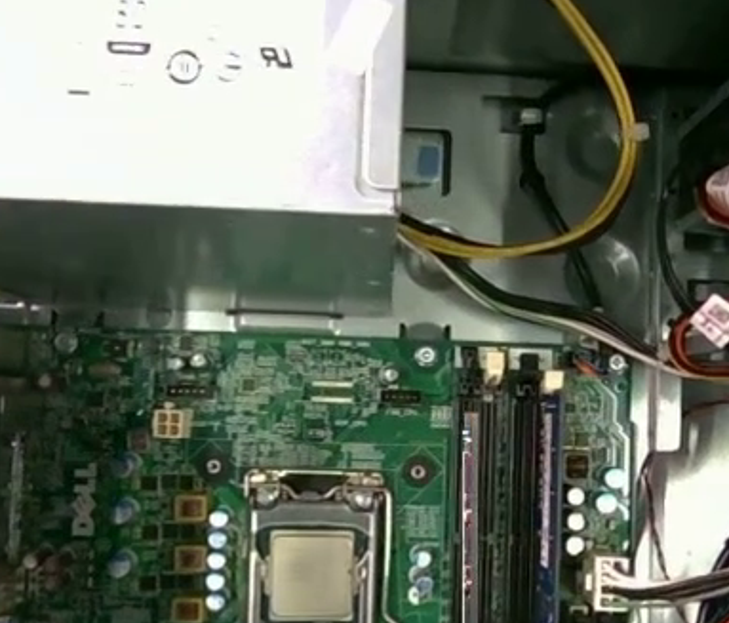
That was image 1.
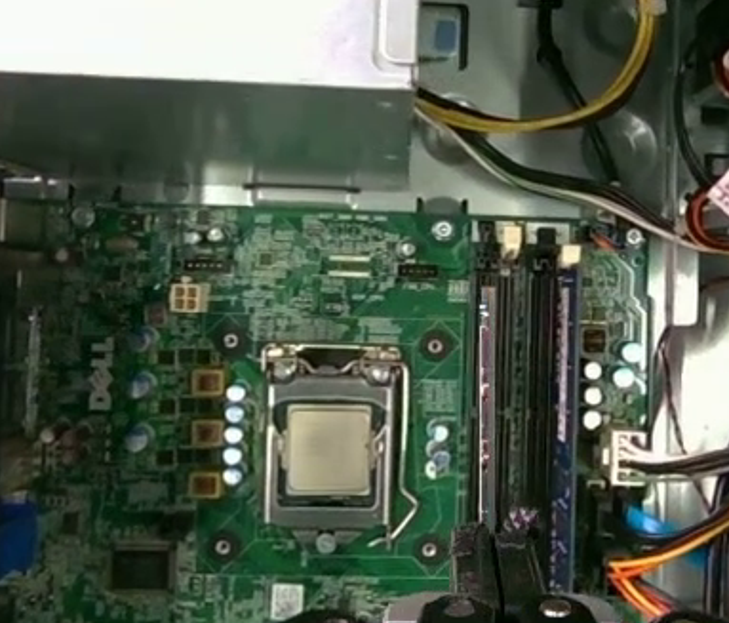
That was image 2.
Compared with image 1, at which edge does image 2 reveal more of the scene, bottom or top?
Bottom.

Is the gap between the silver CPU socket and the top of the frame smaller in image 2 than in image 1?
Yes.

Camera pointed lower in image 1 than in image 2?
No.

